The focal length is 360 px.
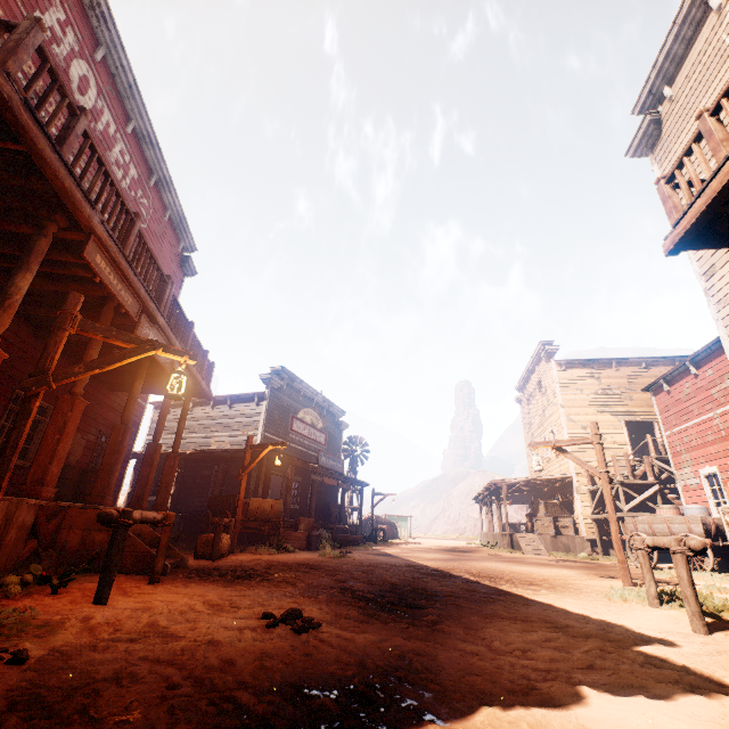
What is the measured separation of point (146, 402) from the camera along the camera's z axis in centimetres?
1497

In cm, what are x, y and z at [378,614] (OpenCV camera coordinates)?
(15, 270, 394)

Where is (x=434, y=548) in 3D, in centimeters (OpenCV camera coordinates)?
(381, 1000, 1981)

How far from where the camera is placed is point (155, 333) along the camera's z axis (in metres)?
7.70

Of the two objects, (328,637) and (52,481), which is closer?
(328,637)

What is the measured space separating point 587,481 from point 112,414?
74.6 ft

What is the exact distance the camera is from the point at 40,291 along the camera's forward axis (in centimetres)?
723

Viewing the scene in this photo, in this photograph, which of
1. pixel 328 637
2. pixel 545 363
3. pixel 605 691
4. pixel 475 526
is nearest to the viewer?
pixel 605 691

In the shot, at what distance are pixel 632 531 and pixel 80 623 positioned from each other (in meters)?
16.0

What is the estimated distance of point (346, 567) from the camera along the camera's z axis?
329 inches

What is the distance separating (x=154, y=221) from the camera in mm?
13984

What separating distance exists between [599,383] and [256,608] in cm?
2415

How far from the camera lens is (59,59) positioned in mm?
8531

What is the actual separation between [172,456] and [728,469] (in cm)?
1802

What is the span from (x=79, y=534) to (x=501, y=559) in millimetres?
13188

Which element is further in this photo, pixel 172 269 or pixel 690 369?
pixel 172 269

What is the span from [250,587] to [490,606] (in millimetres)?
3307

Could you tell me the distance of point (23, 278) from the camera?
15.9 ft

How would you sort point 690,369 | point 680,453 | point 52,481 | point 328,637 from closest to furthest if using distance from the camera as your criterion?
1. point 328,637
2. point 52,481
3. point 690,369
4. point 680,453

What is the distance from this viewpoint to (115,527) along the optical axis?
3.92 m

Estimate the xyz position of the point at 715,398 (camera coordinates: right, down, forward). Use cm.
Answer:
(1209, 116, 1254)

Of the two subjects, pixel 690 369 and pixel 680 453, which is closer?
pixel 690 369

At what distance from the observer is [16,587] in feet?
12.7
